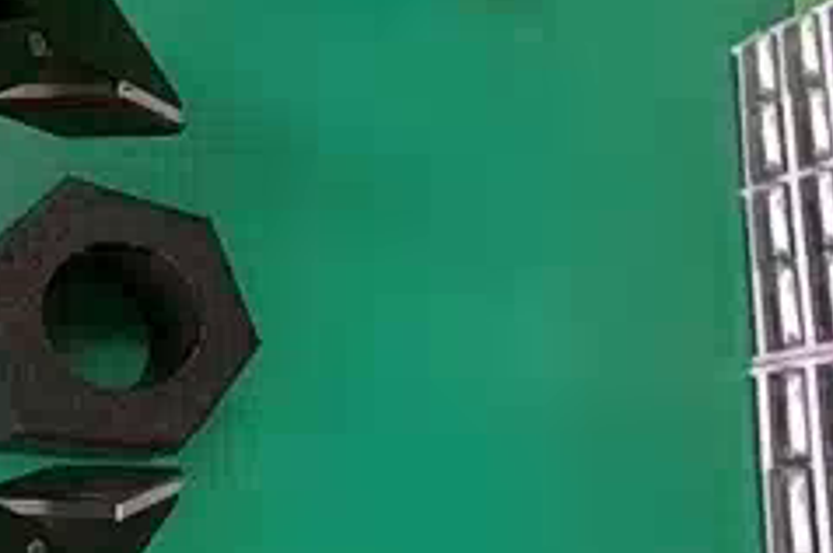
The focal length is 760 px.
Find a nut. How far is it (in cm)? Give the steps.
Location: (96, 232)
Edge pixels: (37, 205), (145, 451)
Span in pixels = √((145 − 37)² + (451 − 205)²) = 269 px
Actual span ≈ 8.3 cm
Distance = focal length × actual span ÷ span in pixels = 760 × 8.3 ÷ 269 = 23.4 cm
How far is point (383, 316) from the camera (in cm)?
38.3
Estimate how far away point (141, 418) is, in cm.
23.8
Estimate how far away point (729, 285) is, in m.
0.652
